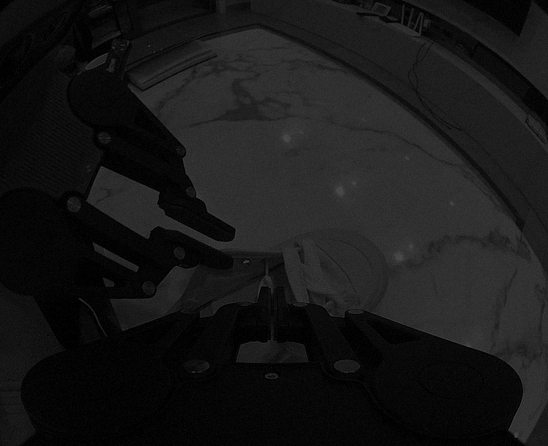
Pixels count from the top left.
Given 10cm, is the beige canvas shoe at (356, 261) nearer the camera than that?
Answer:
no
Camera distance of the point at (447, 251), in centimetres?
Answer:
approximately 28.3cm
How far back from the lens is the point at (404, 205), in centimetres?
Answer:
approximately 31.4cm
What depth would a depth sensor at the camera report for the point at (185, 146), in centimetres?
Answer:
approximately 35.8cm
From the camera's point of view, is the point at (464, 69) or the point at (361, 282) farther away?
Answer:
the point at (464, 69)
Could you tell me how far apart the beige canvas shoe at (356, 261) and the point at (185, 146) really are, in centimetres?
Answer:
approximately 29.4cm
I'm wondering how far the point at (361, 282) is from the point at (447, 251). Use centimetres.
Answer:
approximately 17.7cm
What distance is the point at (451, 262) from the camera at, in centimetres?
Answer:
approximately 27.5cm
